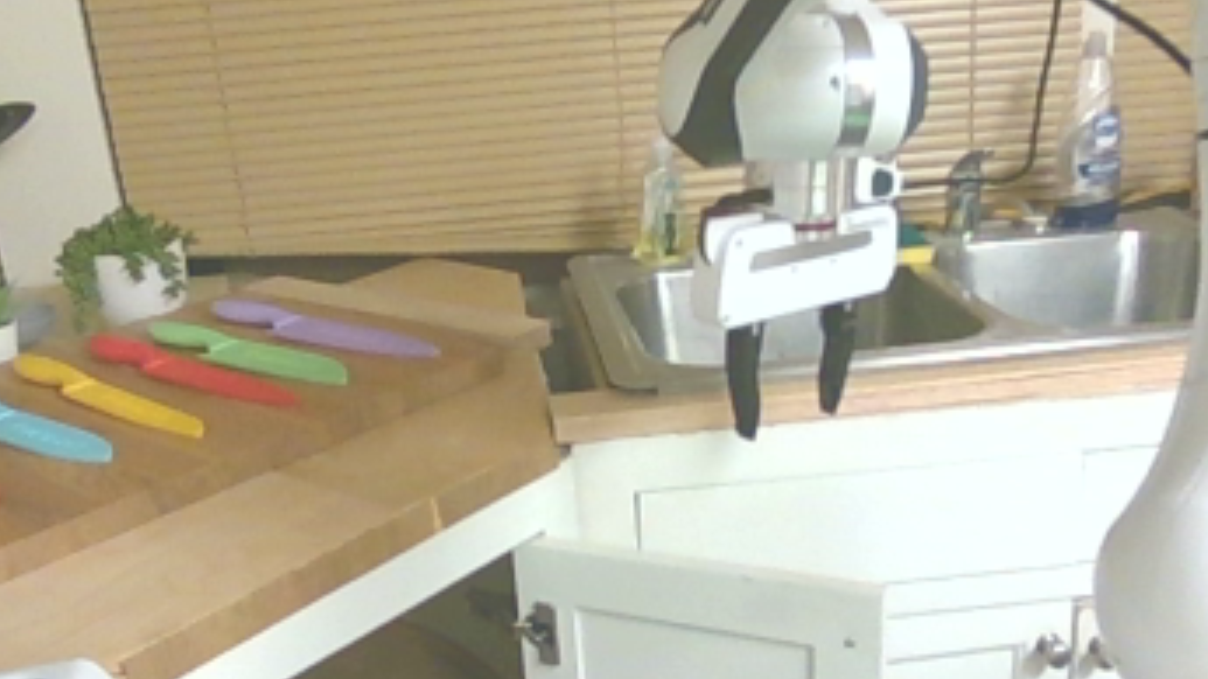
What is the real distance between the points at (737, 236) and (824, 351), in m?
0.169
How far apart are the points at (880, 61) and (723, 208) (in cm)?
16.1
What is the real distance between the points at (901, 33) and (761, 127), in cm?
11.5
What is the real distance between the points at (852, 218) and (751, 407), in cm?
16.6
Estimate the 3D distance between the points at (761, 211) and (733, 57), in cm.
20.7
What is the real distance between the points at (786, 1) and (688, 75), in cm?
11.3
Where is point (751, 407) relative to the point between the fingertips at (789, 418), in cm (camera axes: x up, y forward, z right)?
0.8, -4.2, -3.6
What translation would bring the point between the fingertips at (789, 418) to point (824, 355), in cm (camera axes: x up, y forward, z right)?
5.2, 0.8, 3.0
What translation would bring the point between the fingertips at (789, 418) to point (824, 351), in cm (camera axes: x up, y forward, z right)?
5.5, 0.7, 3.0
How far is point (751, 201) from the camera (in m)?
1.026
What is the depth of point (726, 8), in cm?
83.9
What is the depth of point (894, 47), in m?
0.910
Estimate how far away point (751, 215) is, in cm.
103.2
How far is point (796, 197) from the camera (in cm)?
102.2
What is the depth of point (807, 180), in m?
1.017
